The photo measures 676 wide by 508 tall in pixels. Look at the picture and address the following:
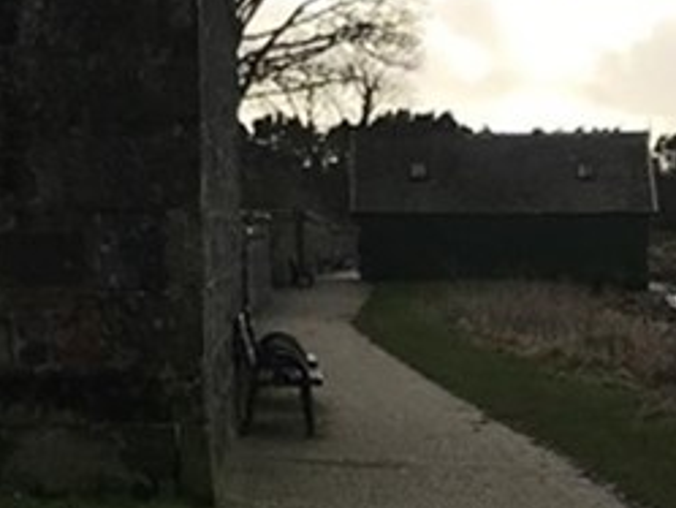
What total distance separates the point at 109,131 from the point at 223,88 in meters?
3.54

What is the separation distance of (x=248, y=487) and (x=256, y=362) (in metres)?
3.35

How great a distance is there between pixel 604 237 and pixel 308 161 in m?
11.0

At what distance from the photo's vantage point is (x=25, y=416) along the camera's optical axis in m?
10.2

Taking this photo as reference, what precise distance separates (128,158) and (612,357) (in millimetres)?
14475

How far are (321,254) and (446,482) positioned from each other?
43923 mm

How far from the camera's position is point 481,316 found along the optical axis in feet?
113

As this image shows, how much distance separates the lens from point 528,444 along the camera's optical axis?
1574 cm

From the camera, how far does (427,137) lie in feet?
195

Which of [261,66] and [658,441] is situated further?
[261,66]

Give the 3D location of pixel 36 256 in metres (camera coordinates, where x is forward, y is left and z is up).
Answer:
(10.11, 1.62, -0.01)

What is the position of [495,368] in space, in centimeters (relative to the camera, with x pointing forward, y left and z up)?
(2351, -201, -145)

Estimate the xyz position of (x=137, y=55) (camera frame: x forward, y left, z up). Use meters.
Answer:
(10.12, 1.09, 1.08)

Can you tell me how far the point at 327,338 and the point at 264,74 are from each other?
570 inches

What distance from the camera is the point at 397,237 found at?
5658 cm

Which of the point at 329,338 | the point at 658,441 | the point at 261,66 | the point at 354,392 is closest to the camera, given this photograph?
the point at 658,441

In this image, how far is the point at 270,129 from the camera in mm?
53670

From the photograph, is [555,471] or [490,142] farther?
[490,142]

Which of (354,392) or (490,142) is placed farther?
(490,142)

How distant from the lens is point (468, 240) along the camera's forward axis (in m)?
56.6

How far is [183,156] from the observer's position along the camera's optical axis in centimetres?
1023

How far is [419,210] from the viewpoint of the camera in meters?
56.4

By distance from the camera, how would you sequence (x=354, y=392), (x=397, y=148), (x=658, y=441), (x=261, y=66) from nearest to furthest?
(x=658, y=441) → (x=354, y=392) → (x=261, y=66) → (x=397, y=148)
